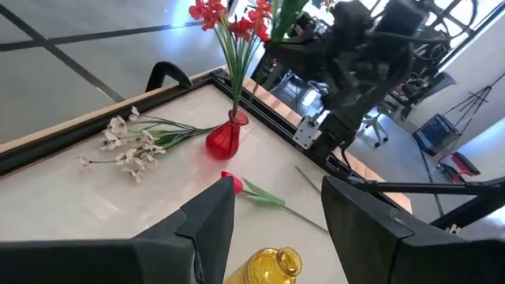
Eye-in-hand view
With the camera's rightward direction counted as positive, is the sideways correction the gripper needs to line up with the red vase at (222, 141) negative or positive? Answer: Negative.
By the rule that equal-sized things look smaller with distance, which of two equal-sized objects at these positions would seem smallest, the yellow vase at (272, 267) or the red vase at (222, 141)? Answer: The red vase.
If the yellow vase at (272, 267) and the long leaf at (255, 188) swapped places, would the yellow vase at (272, 267) look smaller to the camera afterward? Answer: Yes.
